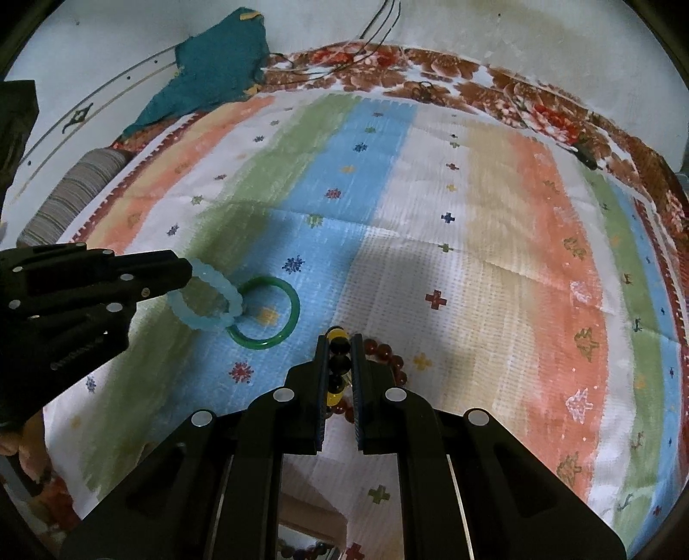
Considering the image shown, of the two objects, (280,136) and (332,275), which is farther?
(280,136)

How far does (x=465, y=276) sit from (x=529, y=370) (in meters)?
0.112

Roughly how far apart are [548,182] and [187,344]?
0.561m

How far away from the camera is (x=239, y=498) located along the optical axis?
0.039m

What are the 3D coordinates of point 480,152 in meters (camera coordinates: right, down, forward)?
(0.228, -0.214, 0.361)

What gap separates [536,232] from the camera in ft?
0.877

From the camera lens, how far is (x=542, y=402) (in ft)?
0.561

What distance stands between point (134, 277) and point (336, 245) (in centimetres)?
19.9

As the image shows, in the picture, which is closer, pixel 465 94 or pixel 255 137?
pixel 255 137

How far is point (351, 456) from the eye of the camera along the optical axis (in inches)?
6.63

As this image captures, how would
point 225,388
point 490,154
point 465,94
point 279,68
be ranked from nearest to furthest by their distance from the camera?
point 225,388, point 490,154, point 465,94, point 279,68

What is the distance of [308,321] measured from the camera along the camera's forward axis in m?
0.231

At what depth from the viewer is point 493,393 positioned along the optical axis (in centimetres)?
18.3

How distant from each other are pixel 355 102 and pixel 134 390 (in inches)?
24.05

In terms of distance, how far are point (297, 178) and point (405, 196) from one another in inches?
5.78

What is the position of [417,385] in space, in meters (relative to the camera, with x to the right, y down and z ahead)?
(0.058, 0.082, 0.193)

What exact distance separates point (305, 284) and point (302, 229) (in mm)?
71

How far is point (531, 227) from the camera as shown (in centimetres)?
27.2

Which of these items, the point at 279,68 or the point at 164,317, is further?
the point at 279,68

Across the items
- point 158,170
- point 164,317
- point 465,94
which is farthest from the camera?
point 465,94

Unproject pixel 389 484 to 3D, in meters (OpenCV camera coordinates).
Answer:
(0.034, 0.151, 0.153)

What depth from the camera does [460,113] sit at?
0.446 metres

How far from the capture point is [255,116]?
47.0 cm
